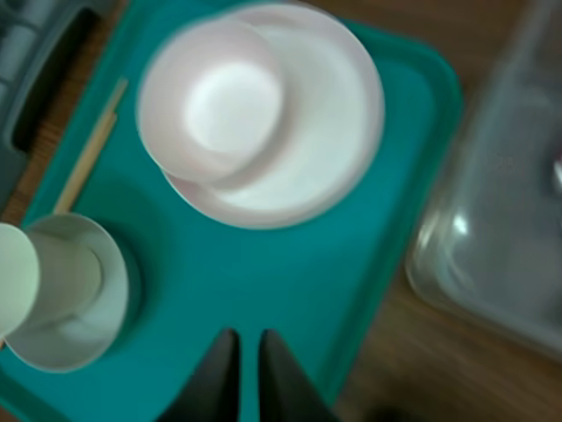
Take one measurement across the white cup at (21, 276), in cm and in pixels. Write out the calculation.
Physical size ~ 7.2 cm
Edges: (6, 224), (36, 326)
Size in the image = sqrt((36 - 6)**2 + (326 - 224)**2) = 106 px
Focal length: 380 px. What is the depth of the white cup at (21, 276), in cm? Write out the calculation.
Depth = focal length * physical size / size in the image = 380 * 7.2 / 106 = 25.8 cm
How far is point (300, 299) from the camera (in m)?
0.294
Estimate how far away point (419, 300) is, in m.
0.276
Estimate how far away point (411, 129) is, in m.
0.292
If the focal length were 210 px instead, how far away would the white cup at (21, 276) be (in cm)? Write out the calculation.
Depth = focal length * physical size / size in the image = 210 * 7.2 / 106 = 14.3 cm
